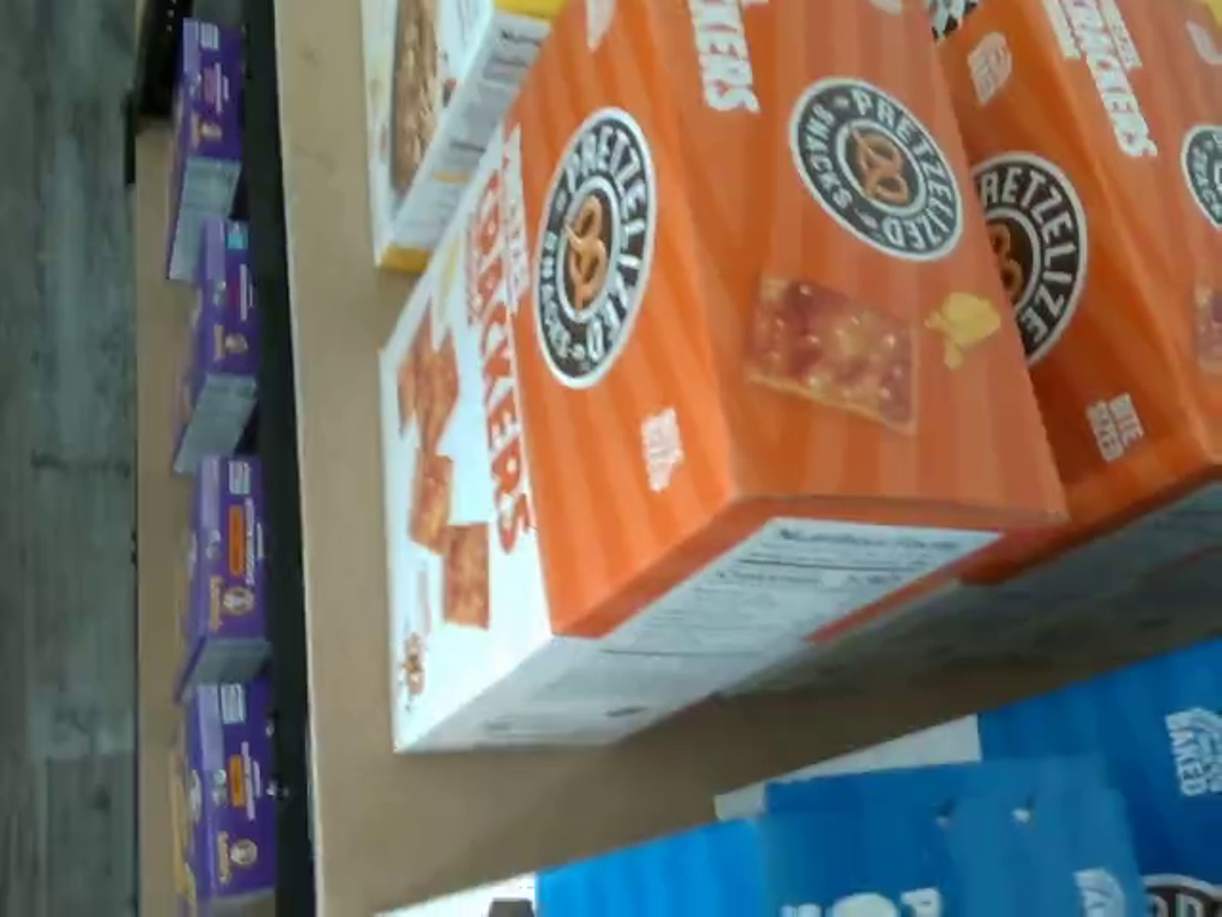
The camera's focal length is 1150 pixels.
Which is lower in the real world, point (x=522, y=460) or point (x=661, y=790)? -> Point (x=661, y=790)
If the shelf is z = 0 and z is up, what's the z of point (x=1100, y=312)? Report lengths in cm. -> 19.3 cm
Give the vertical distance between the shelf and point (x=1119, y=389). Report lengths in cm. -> 19.2 cm
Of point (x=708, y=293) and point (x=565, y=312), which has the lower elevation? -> Point (x=565, y=312)
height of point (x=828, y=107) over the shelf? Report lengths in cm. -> 21.1 cm
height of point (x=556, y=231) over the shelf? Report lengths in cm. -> 15.8 cm
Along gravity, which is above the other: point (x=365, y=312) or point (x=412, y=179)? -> Point (x=412, y=179)
